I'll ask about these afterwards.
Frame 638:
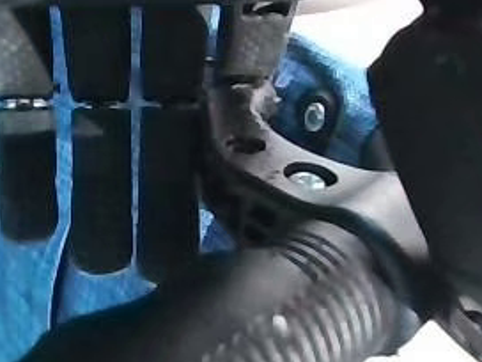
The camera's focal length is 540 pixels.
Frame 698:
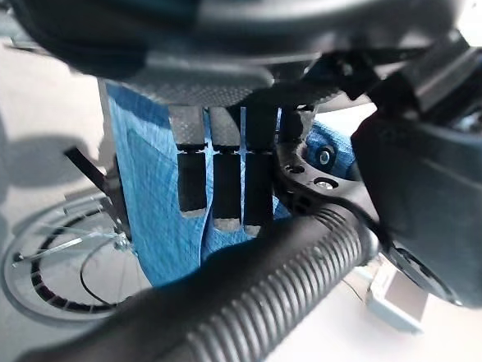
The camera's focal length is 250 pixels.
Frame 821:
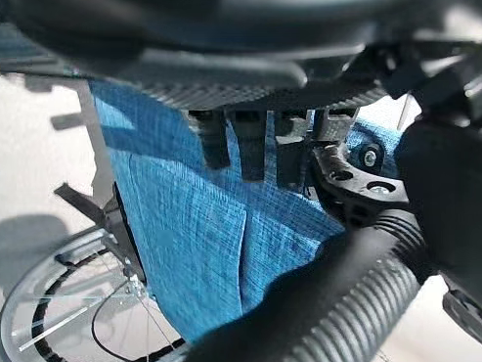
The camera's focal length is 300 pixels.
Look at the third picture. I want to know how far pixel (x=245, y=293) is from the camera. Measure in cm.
22
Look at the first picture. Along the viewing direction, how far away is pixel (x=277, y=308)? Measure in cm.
7
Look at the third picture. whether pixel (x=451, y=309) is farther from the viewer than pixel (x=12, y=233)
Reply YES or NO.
NO
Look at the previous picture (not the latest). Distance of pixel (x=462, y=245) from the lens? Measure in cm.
6
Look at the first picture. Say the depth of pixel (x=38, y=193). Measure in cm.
13
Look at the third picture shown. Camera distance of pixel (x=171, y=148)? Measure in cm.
25
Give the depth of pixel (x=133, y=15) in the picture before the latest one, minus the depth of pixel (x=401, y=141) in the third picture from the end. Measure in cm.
-3
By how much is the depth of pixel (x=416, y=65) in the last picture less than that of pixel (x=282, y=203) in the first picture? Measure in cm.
4
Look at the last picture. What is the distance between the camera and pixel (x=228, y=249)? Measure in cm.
22
